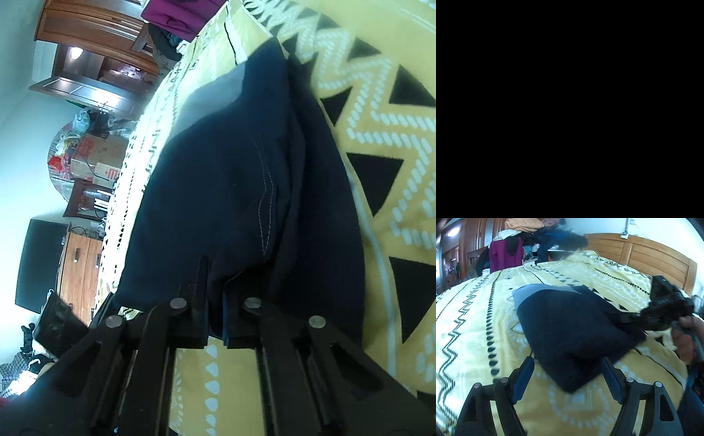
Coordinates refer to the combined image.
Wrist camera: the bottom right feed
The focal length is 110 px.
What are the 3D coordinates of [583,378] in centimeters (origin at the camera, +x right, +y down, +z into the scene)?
(1.9, 7.1, 13.4)

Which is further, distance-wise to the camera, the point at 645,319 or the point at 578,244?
the point at 578,244

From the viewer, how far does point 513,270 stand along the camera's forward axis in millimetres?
740

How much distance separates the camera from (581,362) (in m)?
0.144

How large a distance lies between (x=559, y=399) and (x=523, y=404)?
4.8 cm

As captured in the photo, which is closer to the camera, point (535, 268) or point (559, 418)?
point (559, 418)

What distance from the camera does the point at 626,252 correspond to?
0.792 metres

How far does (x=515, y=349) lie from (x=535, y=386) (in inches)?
2.96

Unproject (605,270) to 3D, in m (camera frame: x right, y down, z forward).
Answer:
(0.263, -0.420, 0.688)

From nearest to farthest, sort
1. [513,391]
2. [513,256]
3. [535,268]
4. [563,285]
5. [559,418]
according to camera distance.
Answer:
1. [513,391]
2. [559,418]
3. [563,285]
4. [535,268]
5. [513,256]

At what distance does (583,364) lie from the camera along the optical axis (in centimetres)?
14.4

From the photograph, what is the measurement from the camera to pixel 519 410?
91 millimetres

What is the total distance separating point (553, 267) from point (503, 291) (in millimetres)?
615

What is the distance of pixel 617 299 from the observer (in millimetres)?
392

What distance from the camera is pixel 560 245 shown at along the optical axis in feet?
3.718

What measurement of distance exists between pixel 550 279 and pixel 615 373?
53.6cm

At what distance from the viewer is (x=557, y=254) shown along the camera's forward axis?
119.0cm
